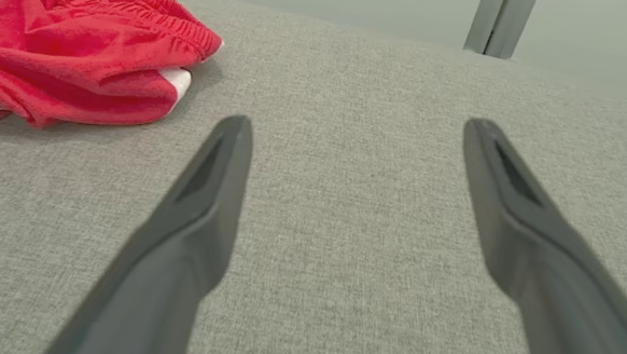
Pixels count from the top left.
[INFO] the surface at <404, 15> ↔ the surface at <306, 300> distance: 23.4 in
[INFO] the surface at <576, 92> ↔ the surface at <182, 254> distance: 16.6 in
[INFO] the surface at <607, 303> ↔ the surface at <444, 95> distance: 12.3 in
